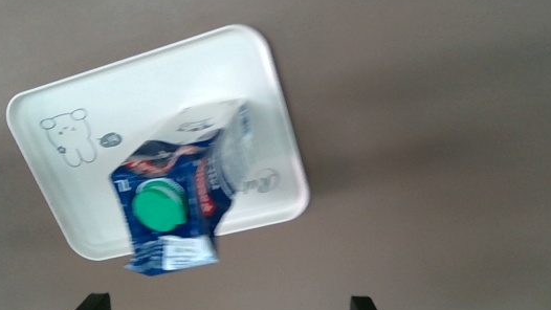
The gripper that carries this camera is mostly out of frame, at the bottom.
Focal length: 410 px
<question>Fingertips: closer than 30 centimeters to the green cap at pixel 159,201? Yes or no?</question>
<answer>Yes</answer>
